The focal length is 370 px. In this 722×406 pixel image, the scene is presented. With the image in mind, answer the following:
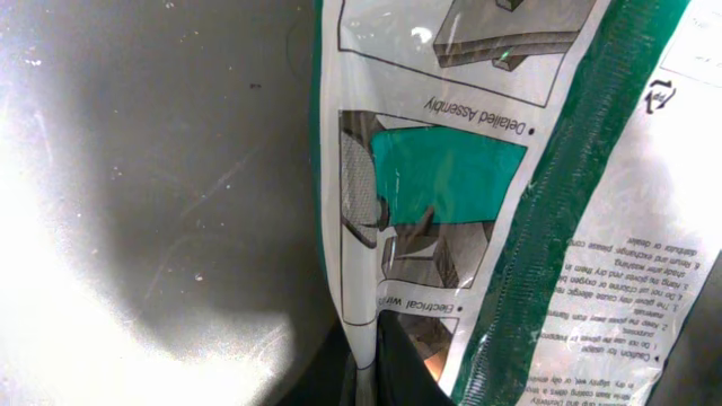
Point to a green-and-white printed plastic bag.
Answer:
(452,179)

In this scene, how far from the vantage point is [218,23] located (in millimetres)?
88

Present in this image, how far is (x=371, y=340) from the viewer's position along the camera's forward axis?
0.269ft

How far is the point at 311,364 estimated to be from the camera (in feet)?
0.219

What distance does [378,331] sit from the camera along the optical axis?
0.081 metres
